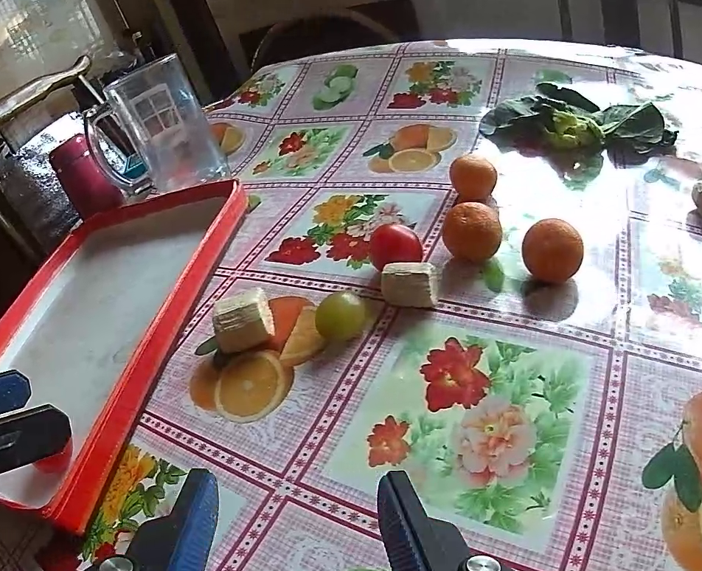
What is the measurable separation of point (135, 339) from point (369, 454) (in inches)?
7.54

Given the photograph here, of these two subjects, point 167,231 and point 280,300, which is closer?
point 280,300

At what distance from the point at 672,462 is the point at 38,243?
0.940m

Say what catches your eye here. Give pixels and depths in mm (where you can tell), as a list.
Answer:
- red tomato [53,463]
- green fruit [342,316]: 229 mm
- tablecloth [503,373]: 202 mm

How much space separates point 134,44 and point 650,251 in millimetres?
1732

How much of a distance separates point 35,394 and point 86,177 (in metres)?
0.369

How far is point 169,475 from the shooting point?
0.195 m

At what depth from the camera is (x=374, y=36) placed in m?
1.569

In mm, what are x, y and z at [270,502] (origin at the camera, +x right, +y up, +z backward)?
(-33, -92, -176)

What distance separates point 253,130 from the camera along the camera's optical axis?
0.514 metres

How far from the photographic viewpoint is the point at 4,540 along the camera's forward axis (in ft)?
0.579

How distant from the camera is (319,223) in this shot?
1.116 ft

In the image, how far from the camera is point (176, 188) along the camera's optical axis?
43.6cm

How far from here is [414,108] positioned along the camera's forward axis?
0.448 metres

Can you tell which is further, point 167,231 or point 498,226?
point 167,231

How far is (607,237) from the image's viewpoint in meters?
0.258

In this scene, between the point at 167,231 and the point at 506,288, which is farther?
the point at 167,231

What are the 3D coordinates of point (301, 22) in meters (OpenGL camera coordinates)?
(-0.164, 1.091, -1.635)
